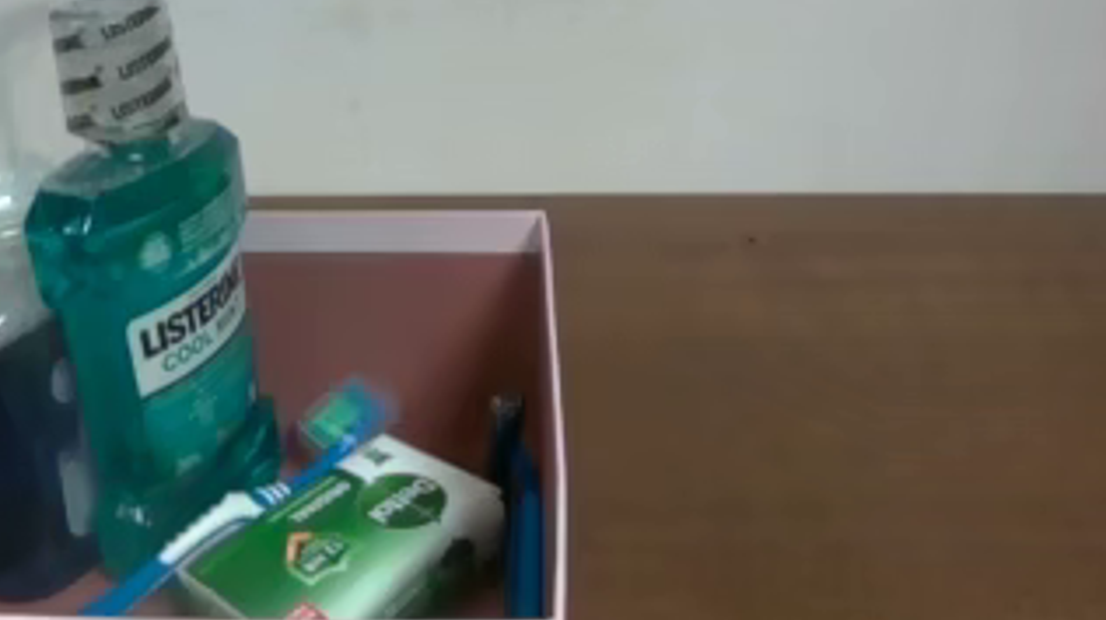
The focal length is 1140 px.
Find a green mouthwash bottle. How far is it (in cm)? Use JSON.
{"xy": [141, 204], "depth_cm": 30.2}
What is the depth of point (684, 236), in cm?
57.5
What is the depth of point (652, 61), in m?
0.59
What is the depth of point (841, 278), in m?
0.53
